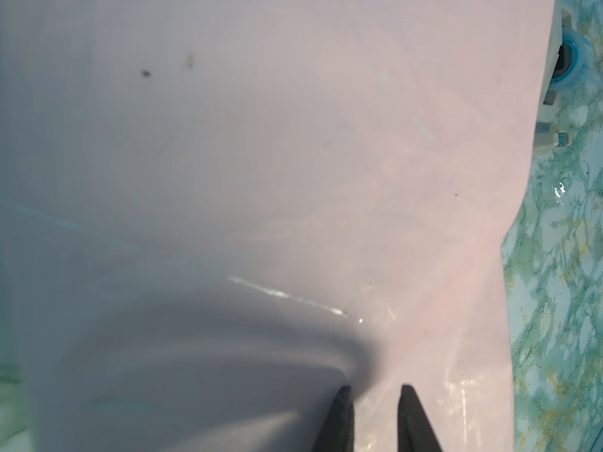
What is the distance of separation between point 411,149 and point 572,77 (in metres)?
0.227

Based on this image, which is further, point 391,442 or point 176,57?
point 391,442

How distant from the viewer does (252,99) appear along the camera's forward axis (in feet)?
0.261

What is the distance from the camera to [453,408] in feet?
0.412

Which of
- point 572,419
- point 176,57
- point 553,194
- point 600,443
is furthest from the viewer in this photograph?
point 600,443

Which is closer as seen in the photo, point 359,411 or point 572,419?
point 359,411

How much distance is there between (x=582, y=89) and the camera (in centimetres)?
35.0

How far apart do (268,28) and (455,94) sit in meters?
0.067

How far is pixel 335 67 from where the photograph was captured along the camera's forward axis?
0.085m

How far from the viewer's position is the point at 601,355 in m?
0.412

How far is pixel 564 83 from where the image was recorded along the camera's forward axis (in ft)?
0.719

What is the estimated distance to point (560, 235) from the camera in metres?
0.325

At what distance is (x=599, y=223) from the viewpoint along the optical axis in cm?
39.3

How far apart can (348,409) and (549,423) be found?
0.394 meters

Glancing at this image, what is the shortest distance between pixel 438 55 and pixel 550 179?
0.988 ft

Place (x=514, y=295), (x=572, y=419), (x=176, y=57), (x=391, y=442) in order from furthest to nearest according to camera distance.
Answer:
1. (x=572, y=419)
2. (x=514, y=295)
3. (x=391, y=442)
4. (x=176, y=57)

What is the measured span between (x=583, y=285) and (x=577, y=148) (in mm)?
165

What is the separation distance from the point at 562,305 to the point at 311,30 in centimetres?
41.2

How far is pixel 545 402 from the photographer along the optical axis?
0.320 meters

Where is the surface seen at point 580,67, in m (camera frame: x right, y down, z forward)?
(0.212, -0.114, 0.212)

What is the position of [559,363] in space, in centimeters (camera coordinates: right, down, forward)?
(29.6, 15.0, 33.6)

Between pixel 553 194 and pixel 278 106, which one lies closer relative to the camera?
pixel 278 106

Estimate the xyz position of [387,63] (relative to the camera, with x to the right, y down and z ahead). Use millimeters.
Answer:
(25, -44, 91)
